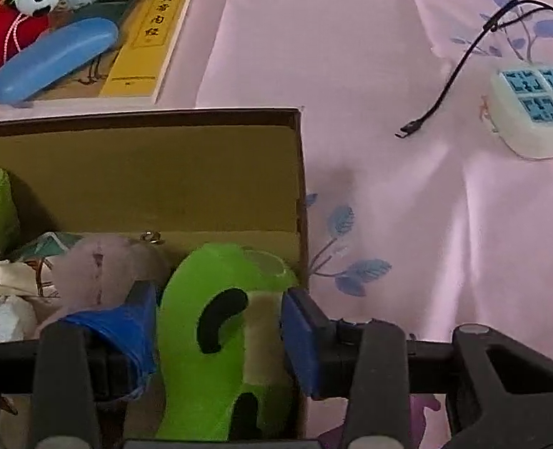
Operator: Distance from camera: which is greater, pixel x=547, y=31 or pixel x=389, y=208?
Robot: Pixel x=547, y=31.
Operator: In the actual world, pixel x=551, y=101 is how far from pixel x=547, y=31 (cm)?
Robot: 18.7 cm.
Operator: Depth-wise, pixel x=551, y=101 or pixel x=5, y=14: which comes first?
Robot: Pixel x=551, y=101.
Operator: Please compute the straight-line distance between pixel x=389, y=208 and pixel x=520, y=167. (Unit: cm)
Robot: 12.2 cm.
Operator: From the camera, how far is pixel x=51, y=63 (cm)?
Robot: 47.9 cm.
